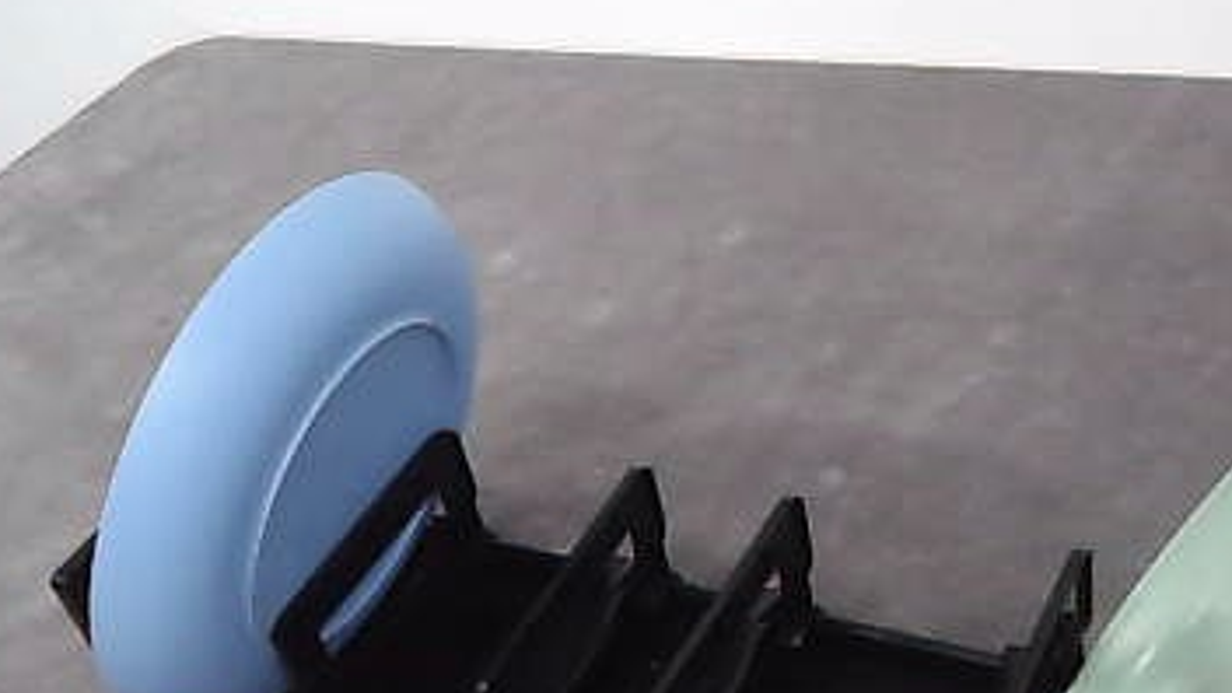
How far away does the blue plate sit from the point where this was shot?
469 mm
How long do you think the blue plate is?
184 mm
